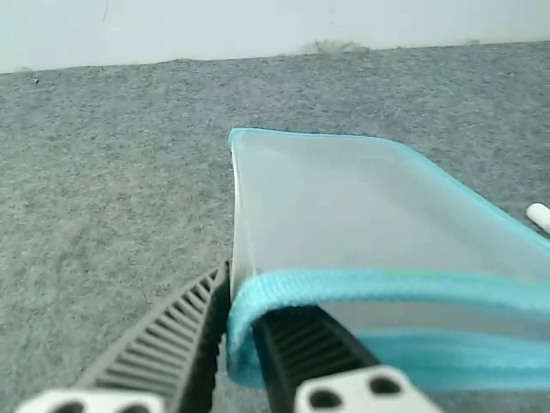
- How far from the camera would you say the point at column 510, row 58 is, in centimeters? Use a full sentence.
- The z-distance from the camera to the point at column 510, row 58 is 35.6 centimeters.
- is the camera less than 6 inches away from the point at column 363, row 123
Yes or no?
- no
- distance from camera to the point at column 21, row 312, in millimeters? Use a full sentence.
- From the lens, the point at column 21, row 312 is about 215 millimeters away.
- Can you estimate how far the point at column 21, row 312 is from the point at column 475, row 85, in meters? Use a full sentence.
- The segment joining the point at column 475, row 85 and the point at column 21, row 312 has a length of 0.370 meters.
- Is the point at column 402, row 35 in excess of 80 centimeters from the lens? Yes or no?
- no
